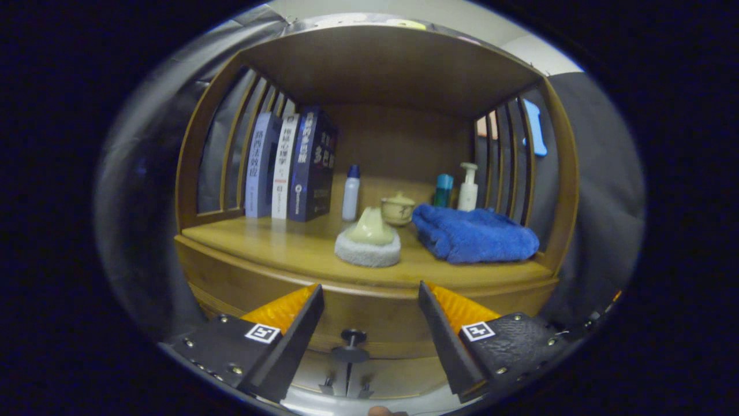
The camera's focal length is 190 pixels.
Who is nearer to the camera, the towel near (473,234) or the lidded pot near (396,208)? the towel
Estimate, in the real 3D scene, the distance from the towel near (473,234) to the brush near (369,240). 12.3 centimeters
The brush near (369,240) and the drawer near (369,323): which one is nearer to the camera? the drawer
How do the surface at (361,272) and the surface at (325,170) compare, which is closer to the camera? the surface at (361,272)
The surface at (340,125) and the lidded pot near (396,208): distance? 31.9 centimeters
